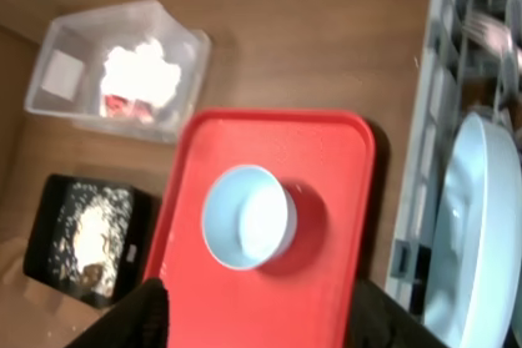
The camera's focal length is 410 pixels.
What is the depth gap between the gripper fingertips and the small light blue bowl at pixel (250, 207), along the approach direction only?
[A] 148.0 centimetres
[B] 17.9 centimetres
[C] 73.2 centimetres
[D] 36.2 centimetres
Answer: [D]
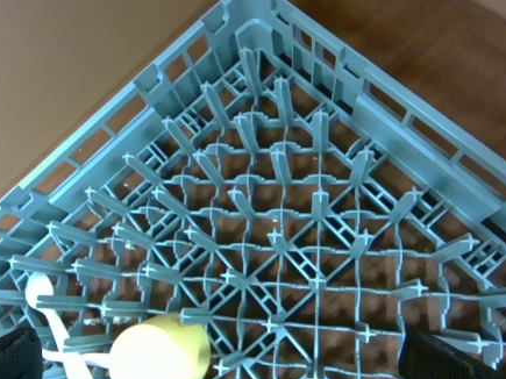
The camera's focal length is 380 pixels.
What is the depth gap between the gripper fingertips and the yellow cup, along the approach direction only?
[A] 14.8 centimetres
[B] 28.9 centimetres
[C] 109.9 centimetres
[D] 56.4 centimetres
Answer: [A]
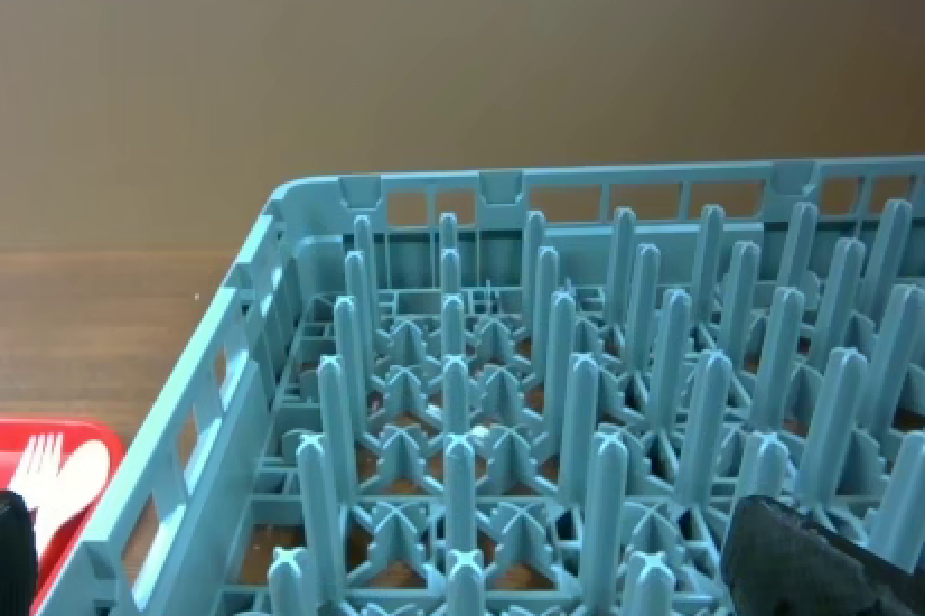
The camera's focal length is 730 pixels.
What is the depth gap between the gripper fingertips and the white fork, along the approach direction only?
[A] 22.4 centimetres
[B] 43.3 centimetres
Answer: [A]
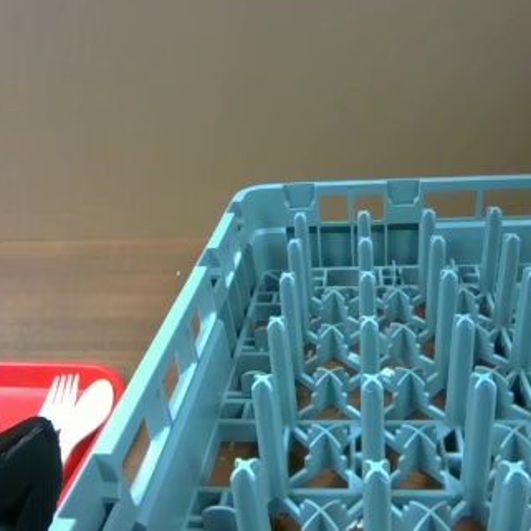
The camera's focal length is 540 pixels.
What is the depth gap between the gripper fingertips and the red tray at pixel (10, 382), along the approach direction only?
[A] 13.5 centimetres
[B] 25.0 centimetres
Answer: [B]
